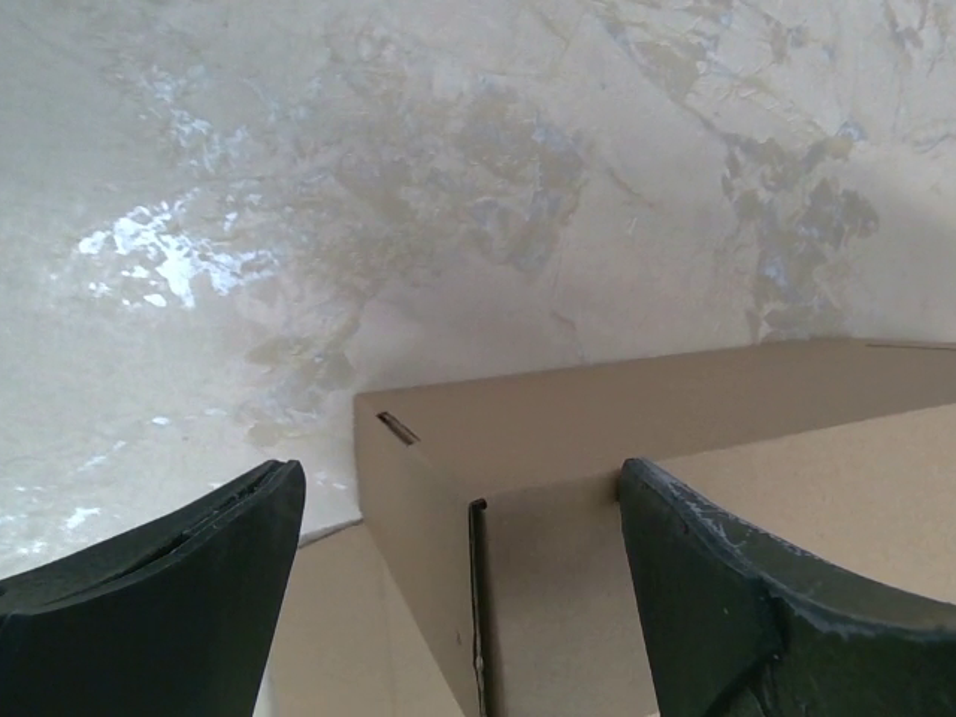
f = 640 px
**Gripper aimed at the cardboard at 778,421, within 40 mm?**
no

**What's the camera depth reading for the cardboard at 778,421? In mm, please.**
185

